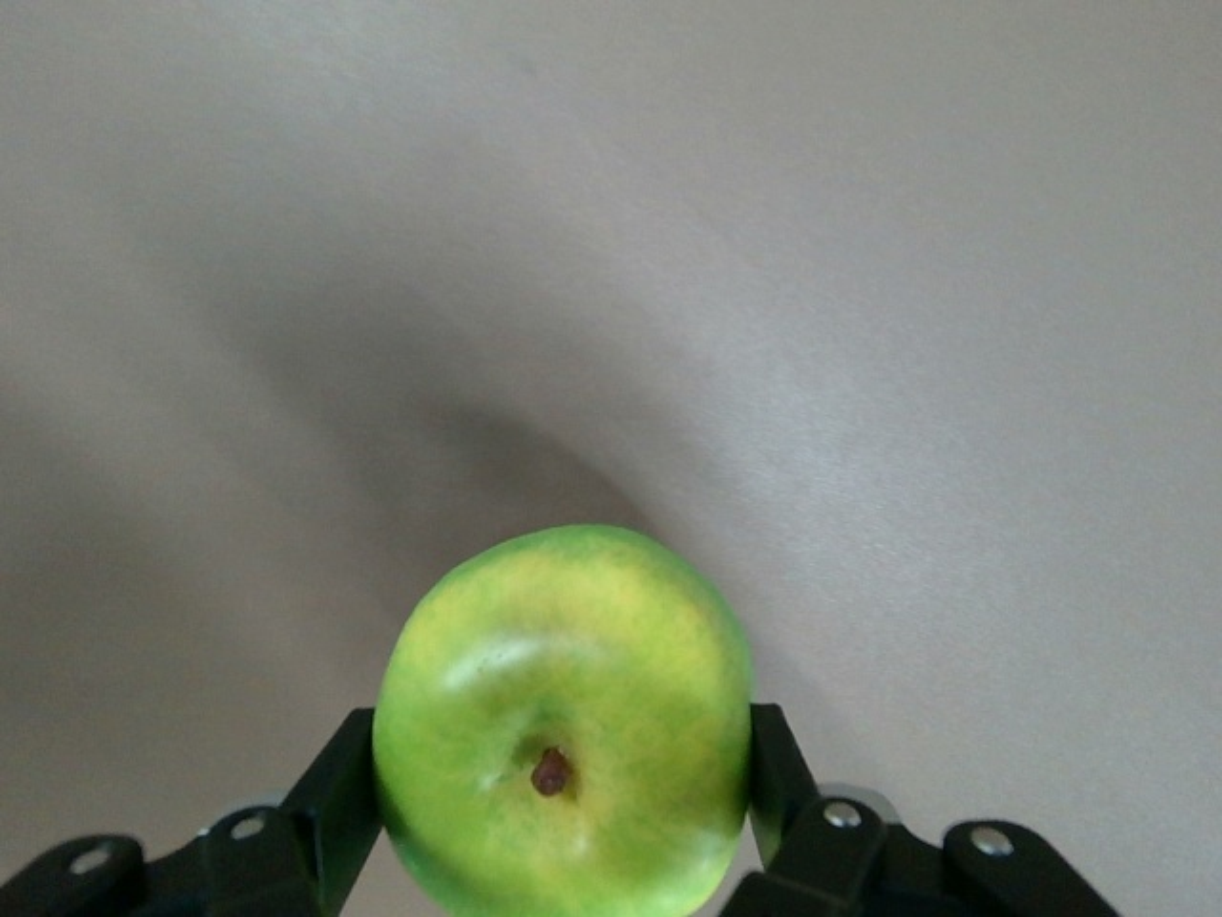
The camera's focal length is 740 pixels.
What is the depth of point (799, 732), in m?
0.23
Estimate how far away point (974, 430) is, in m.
0.22
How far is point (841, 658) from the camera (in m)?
0.23
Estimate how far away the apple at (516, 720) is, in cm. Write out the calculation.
Actual span ≈ 6.9 cm
Endpoints: (375, 720), (749, 720)
Apparent span = 749 − 375 = 374 px
Distance = focal length × actual span ÷ apparent span = 740 × 6.9 ÷ 374 = 13.7 cm
